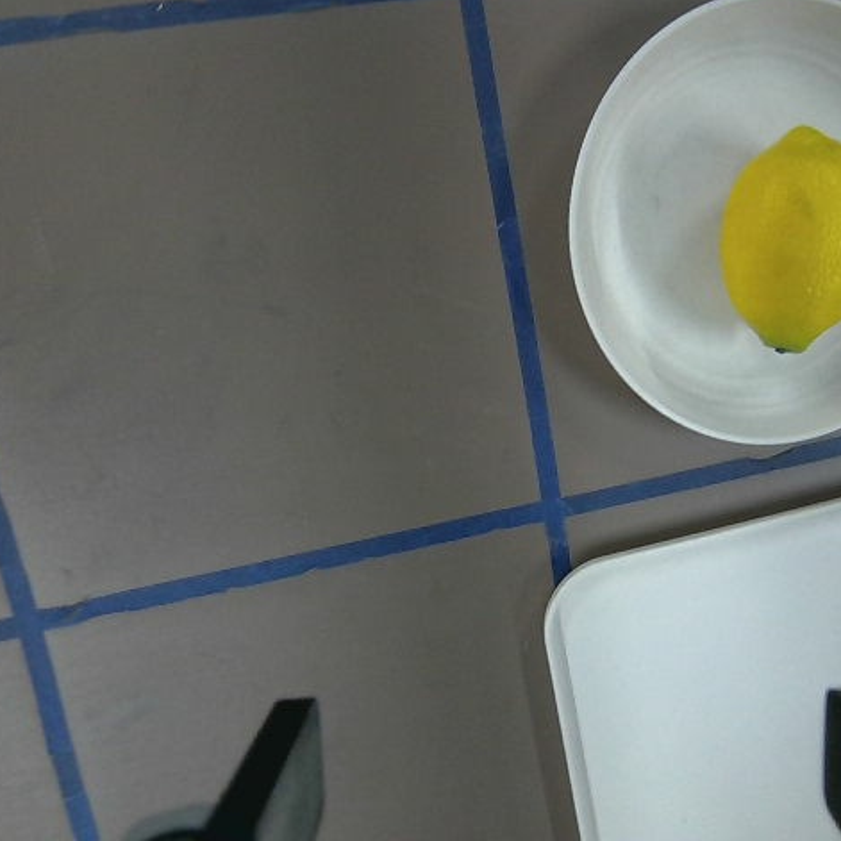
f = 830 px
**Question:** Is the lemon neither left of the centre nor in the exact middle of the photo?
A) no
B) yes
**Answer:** B)

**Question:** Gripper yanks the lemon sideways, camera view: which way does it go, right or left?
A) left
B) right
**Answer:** A)

